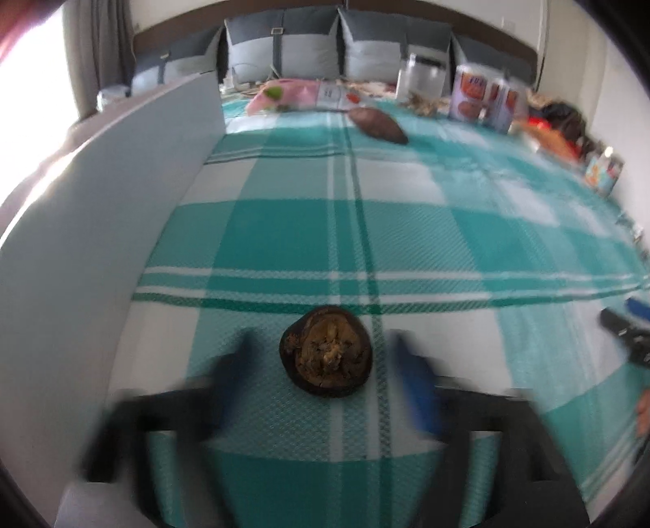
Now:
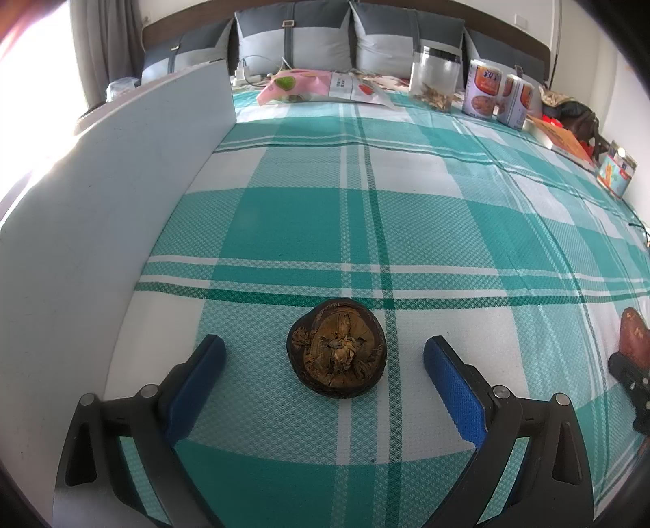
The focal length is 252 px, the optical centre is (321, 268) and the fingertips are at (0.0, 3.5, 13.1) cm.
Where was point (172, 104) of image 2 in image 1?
[164, 118]
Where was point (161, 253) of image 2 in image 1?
[156, 264]
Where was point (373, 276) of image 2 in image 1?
[360, 283]
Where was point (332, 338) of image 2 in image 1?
[321, 342]
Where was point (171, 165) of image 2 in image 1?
[164, 178]
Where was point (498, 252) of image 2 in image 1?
[482, 256]
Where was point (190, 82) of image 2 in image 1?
[182, 95]
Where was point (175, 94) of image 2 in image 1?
[167, 107]
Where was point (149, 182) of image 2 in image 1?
[143, 195]
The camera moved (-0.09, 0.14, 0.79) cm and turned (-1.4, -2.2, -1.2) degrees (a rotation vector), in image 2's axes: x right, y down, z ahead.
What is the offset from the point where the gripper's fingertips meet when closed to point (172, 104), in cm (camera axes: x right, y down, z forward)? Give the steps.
Same point in image 1: (164, 118)
Lens distortion: too large to triangulate
Depth by eye ≈ 14.7 cm
Right of the camera ≈ -12.4 cm
Down from the camera ≈ -13.6 cm
From the fingertips = (right, down, depth) - fingertips = (-12.4, -13.6, 14.7) - (0.0, 3.5, 13.1) = (-12.4, -17.1, 1.6) cm
Would the fingertips close on that exact spot? no
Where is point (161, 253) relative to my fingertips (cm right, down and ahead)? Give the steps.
Same point in image 1: (156, 264)
Lens distortion: too large to triangulate
Depth by eye ≈ 15.1 cm
Right of the camera ≈ -11.3 cm
Down from the camera ≈ -1.1 cm
From the fingertips = (right, down, depth) - fingertips = (-11.3, -1.1, 15.1) - (0.0, 3.5, 13.1) = (-11.3, -4.6, 2.0) cm
Would the fingertips close on that exact spot? no
